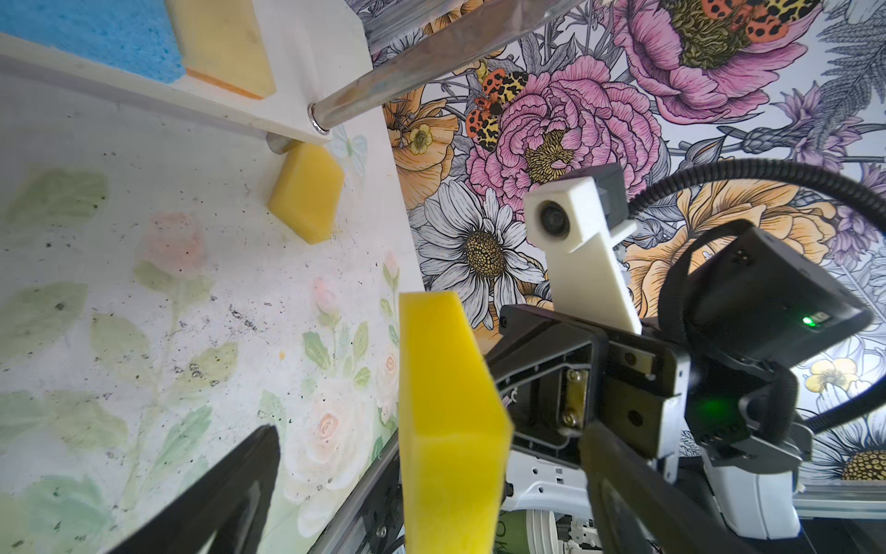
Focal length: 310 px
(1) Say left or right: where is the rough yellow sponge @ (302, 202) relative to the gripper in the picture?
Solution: Left.
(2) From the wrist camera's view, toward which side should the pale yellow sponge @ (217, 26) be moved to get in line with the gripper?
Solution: Right.
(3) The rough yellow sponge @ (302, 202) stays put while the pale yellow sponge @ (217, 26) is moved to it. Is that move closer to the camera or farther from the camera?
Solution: Farther.
